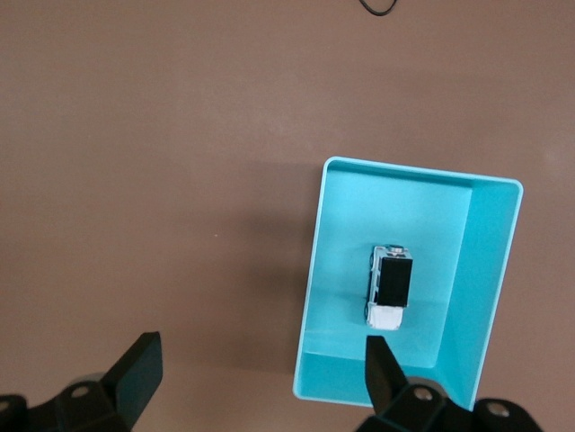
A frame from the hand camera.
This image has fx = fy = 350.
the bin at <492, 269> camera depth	0.44 m
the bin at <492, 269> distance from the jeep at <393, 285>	0.13 m
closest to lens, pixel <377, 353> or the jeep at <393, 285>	pixel <377, 353>
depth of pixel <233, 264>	0.54 m
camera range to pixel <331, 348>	0.55 m
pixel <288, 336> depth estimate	0.55 m
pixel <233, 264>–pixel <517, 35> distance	0.52 m
